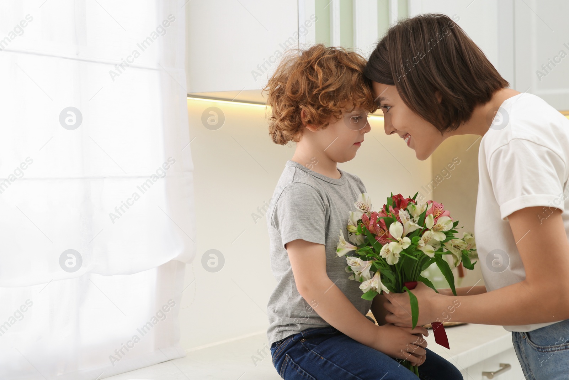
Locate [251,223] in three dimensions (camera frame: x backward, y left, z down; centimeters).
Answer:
(-170, 12, 12)

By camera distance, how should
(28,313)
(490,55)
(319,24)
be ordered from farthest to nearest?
(490,55)
(319,24)
(28,313)

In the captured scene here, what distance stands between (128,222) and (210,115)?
487mm

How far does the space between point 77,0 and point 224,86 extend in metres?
0.46

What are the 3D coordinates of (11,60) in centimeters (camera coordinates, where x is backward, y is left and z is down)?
(-112, 67, -32)

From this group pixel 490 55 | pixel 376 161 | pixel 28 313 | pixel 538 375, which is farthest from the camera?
pixel 376 161

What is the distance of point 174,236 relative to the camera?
1.42 metres

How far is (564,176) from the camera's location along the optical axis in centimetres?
79

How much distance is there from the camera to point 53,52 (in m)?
1.19

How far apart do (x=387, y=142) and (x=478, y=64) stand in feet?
4.58

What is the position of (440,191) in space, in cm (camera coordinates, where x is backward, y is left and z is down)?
(-244, -83, 1)

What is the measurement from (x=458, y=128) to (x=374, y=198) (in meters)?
1.21

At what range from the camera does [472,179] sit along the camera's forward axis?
230cm

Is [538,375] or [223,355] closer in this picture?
[538,375]

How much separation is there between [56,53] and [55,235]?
1.55ft

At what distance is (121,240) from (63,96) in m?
0.42

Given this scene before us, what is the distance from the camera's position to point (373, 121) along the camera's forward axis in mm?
2201

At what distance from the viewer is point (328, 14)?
1482 millimetres

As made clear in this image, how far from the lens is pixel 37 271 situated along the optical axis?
1.13m

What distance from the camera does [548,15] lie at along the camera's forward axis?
1799 millimetres

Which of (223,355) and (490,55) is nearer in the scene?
(223,355)

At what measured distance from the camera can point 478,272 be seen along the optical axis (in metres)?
2.28

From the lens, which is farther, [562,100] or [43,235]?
[562,100]
